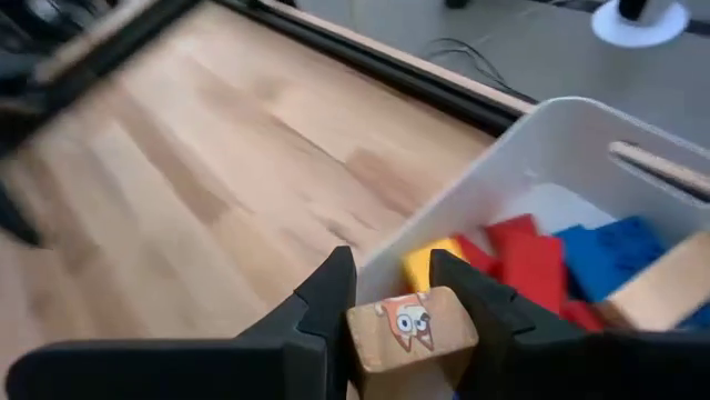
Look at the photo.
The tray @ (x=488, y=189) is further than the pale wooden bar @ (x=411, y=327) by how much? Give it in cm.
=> 15.2cm
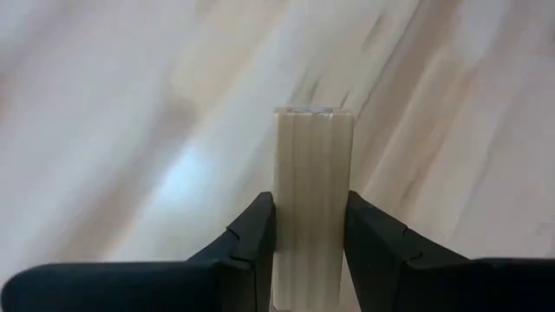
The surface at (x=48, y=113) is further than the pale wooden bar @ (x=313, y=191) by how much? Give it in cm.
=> 8.5cm
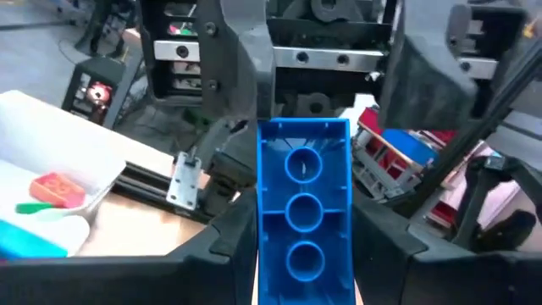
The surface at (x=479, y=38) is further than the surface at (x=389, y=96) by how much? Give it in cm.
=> 2.9cm
